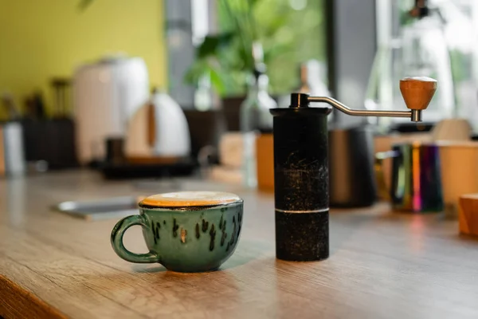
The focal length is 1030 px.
[INFO] length estimate for the green ceramic cup: 4.9 inches
[INFO] max dimension of the manual coffee grinder: 8.6 inches
[INFO] the textured grinder grip_width: 1.3 inches
